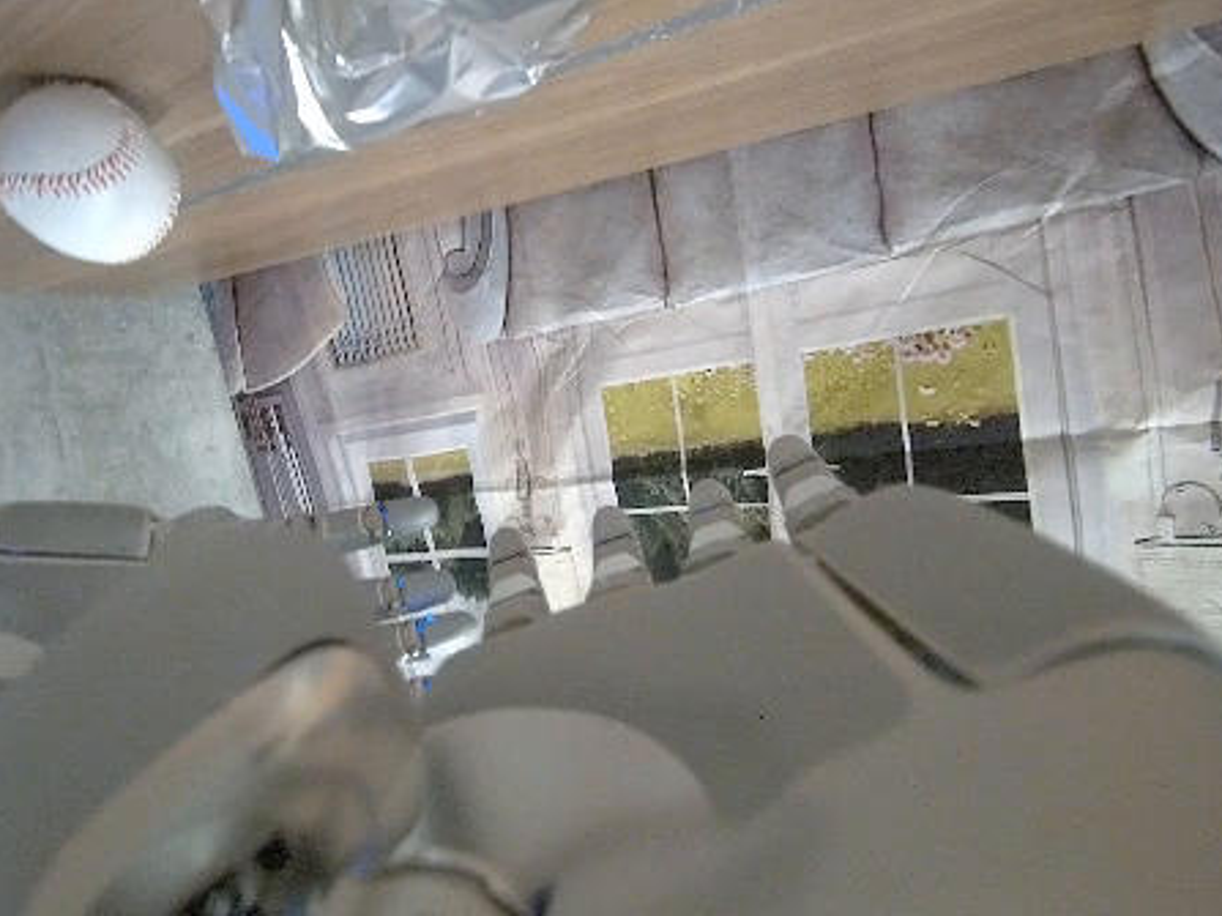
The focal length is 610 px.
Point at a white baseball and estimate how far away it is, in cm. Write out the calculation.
Location: (86, 170)
Edge pixels: (24, 232), (140, 116)
Apparent size = √((140 − 24)² + (232 − 116)²) = 164 px
Actual size ≈ 7.0 cm
Depth = focal length × actual size ÷ apparent size = 610 × 7.0 ÷ 164 = 26.0 cm
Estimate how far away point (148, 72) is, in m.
0.278
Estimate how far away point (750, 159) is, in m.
0.540
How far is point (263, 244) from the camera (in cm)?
64.6
